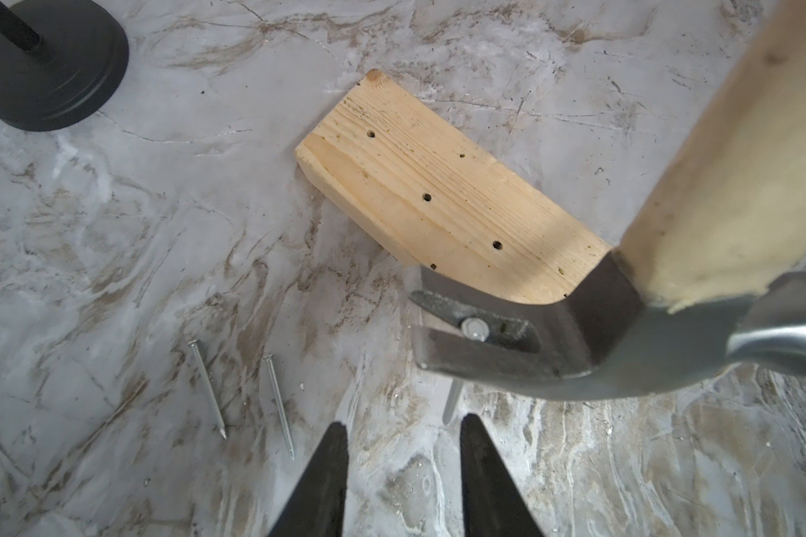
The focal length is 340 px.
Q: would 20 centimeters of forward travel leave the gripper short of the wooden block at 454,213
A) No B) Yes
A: A)
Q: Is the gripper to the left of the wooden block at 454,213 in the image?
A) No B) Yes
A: B)
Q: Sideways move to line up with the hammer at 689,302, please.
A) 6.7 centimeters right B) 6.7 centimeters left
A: A)
